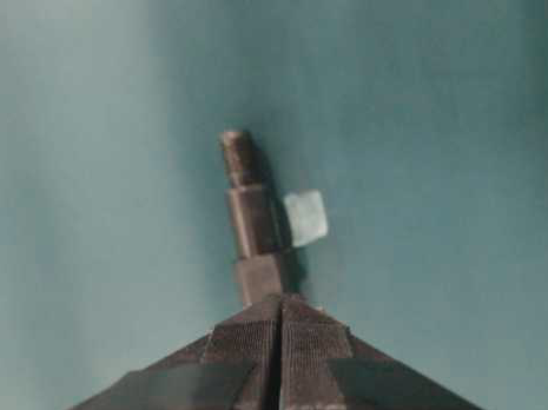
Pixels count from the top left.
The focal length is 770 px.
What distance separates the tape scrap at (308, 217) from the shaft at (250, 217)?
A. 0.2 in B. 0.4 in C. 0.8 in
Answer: C. 0.8 in
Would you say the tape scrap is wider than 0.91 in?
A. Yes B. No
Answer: B. No
